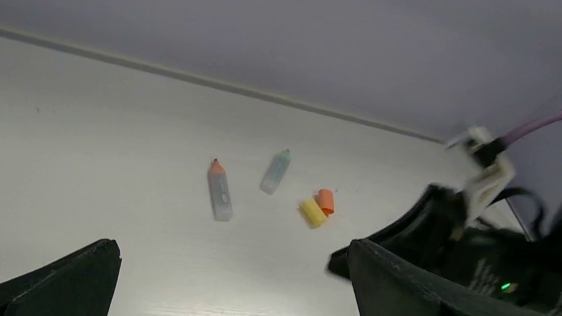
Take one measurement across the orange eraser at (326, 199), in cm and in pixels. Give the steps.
True size ≈ 4.3 cm
Edges: (326, 189), (326, 215)
Apparent size = 215 − 189 = 26 px
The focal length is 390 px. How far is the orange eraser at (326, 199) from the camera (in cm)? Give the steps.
Depth = focal length × true size / apparent size = 390 × 4.3 / 26 = 64.5 cm
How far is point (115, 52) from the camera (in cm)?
66.2
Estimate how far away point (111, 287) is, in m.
0.144
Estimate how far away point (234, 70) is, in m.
0.716
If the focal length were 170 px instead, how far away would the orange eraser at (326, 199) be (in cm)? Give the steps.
Depth = focal length × true size / apparent size = 170 × 4.3 / 26 = 28.1 cm
